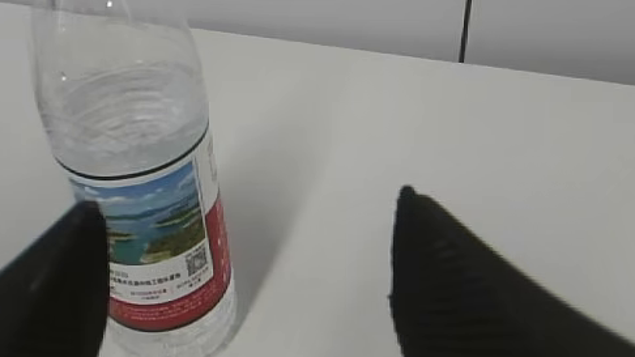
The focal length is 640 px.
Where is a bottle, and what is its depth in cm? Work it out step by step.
Position in the image: (139, 166)
Opposite edges: (46, 132), (206, 99)
Span in pixels = sqrt((206 - 46)^2 + (132 - 99)^2) = 163 px
Real span ≈ 5.8 cm
Depth = focal length * real span / span in pixels = 640 * 5.8 / 163 = 22.8 cm
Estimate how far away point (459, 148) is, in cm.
41.0
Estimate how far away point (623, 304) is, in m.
0.31
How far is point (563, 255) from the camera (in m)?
0.33
